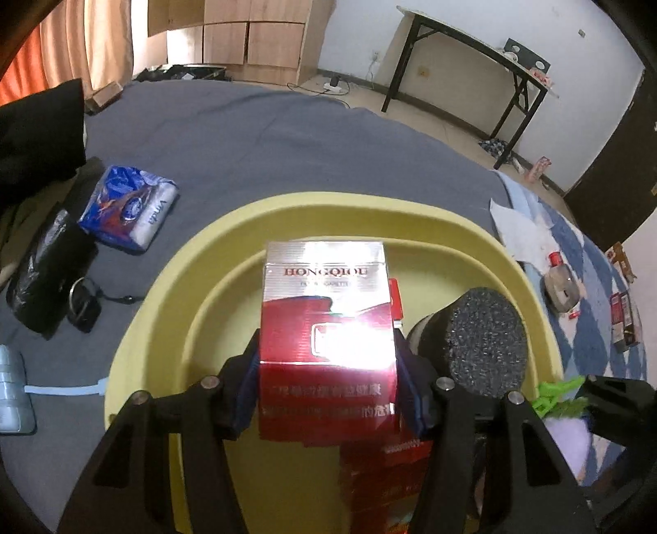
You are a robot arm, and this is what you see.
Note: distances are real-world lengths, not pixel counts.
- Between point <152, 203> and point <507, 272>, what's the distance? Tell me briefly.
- Straight line: 9.7 in.
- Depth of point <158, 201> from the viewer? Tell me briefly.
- Approximately 5.2 in.
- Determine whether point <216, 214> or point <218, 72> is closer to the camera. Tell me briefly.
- Going with point <216, 214>.
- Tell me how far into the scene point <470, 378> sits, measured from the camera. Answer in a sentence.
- I'd estimate 3.3 in.
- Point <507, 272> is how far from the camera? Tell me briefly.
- Looks like 5.8 in.
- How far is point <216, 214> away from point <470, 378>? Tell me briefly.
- Roughly 6.4 in.
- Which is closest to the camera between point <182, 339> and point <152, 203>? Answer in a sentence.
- I'd say point <182, 339>.
